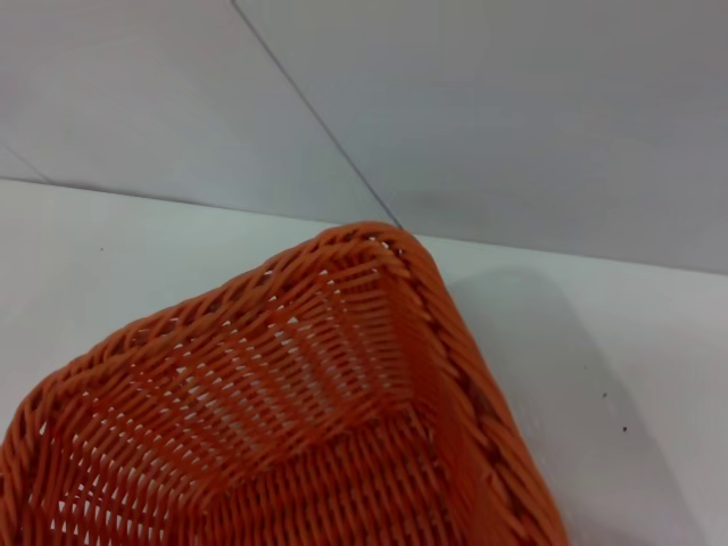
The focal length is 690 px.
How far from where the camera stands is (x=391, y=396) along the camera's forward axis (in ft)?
1.108

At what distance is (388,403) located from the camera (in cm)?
33.9

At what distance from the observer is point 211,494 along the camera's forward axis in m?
0.350

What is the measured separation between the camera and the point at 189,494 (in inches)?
13.66

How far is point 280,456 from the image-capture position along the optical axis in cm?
35.0

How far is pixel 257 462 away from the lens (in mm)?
353
